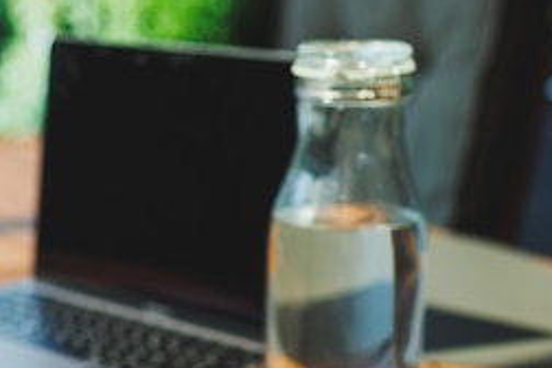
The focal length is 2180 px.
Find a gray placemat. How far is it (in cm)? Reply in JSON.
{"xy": [511, 309], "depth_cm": 144.6}
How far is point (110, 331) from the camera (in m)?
1.365
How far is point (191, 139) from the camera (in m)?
1.381
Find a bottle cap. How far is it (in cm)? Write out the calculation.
Position in the image: (358, 66)
Endpoints: (294, 62), (415, 71)
Apparent size = sqrt((415 - 294)^2 + (71 - 62)^2) = 121 px
Real size: about 6.4 cm
Distance = focal length * real size / apparent size = 2180 * 6.4 / 121 = 115.3 cm
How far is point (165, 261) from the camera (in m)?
1.400
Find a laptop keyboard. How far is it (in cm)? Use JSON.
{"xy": [104, 338], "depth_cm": 135.3}
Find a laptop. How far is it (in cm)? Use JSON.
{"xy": [125, 244], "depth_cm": 142.2}
